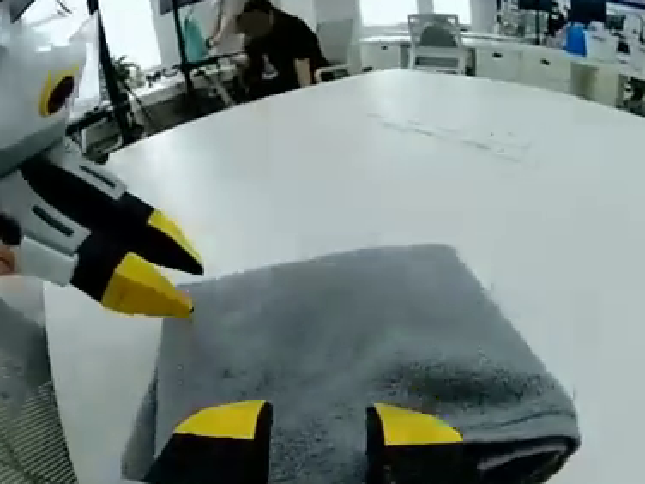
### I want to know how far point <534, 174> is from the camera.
39.7 centimeters

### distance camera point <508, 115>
62.5 centimeters

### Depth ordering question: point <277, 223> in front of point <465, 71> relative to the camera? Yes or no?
yes

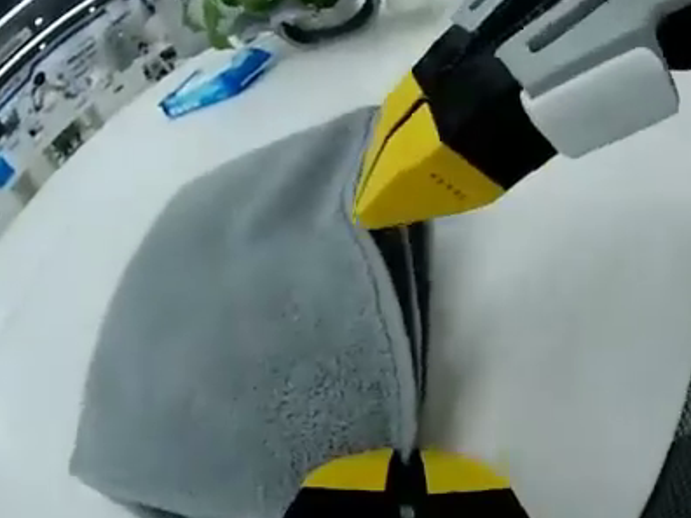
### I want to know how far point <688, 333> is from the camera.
10.9 centimeters

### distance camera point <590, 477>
9.4 centimeters

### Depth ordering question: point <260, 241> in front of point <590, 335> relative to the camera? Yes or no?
no

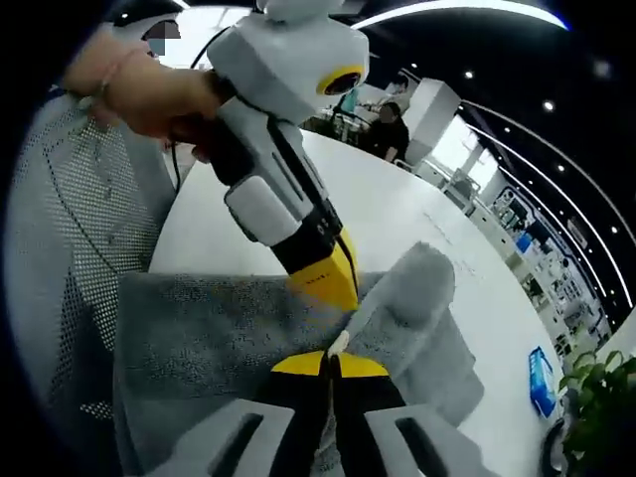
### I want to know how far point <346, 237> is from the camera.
14.4 centimeters

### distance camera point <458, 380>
16.4 centimeters

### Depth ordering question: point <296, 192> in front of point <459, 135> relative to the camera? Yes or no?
yes

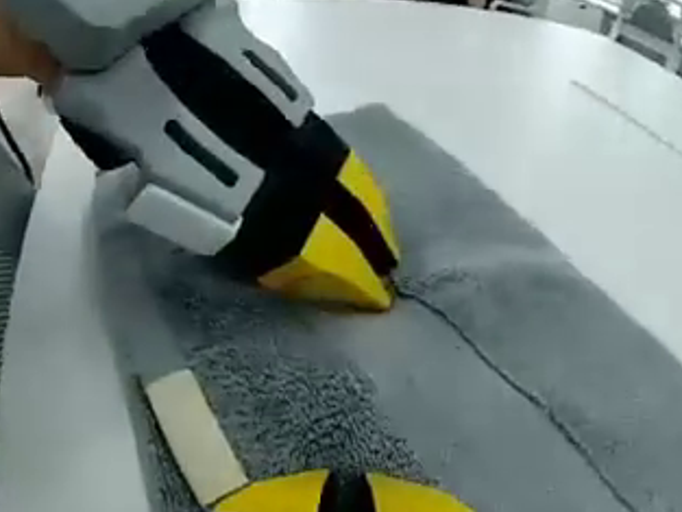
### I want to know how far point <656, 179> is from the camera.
32.6 centimeters

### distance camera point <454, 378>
14.5 centimeters

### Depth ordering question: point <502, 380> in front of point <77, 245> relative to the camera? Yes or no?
yes

